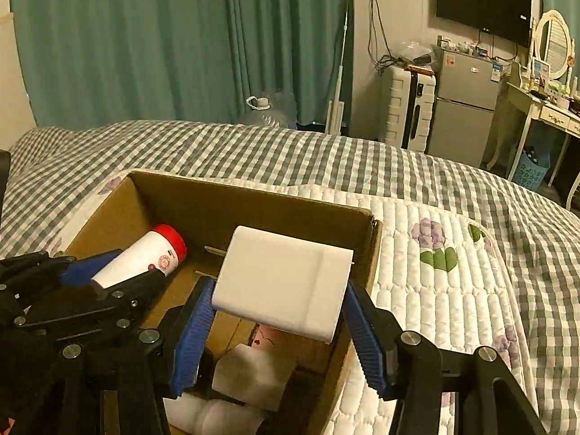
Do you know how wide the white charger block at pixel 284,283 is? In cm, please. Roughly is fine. 5 cm
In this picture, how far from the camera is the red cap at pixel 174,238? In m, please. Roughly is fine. 0.20 m
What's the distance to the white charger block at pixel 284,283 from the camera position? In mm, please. 103 mm
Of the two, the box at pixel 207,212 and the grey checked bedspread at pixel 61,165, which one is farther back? The grey checked bedspread
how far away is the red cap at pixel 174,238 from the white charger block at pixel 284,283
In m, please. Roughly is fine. 0.13 m
